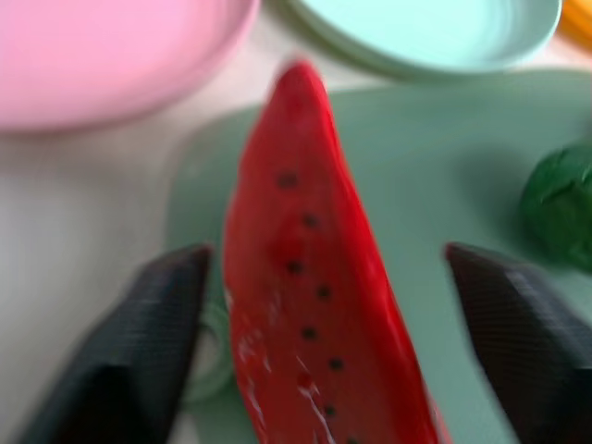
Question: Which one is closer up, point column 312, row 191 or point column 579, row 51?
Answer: point column 312, row 191

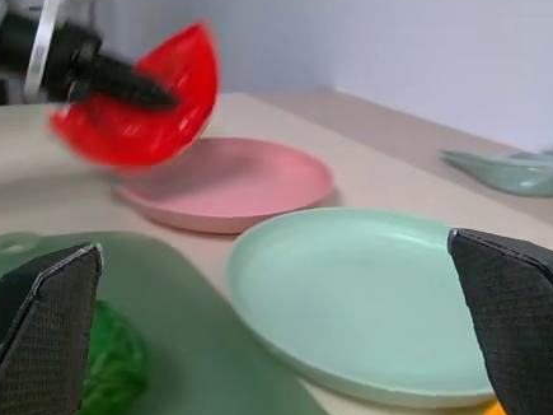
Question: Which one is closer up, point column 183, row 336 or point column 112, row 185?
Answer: point column 183, row 336

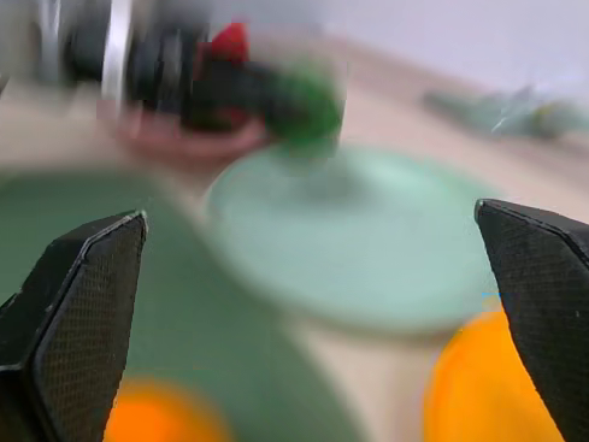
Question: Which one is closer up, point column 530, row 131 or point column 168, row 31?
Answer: point column 168, row 31

